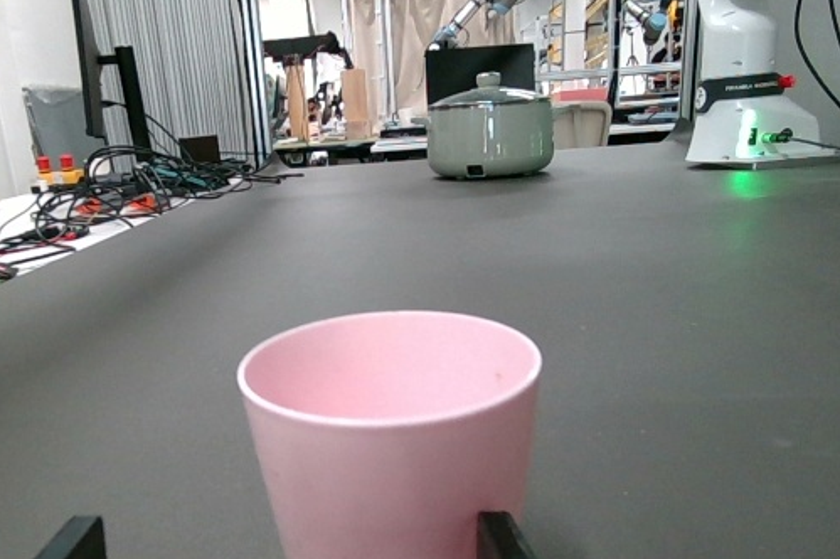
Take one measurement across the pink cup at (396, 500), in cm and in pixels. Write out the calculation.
Real size ≈ 5.9 cm
Edges: (270, 500), (522, 500)
Apparent size = 522 - 270 = 252 px
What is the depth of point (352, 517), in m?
0.139
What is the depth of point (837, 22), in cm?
101.2
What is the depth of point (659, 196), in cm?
89.5
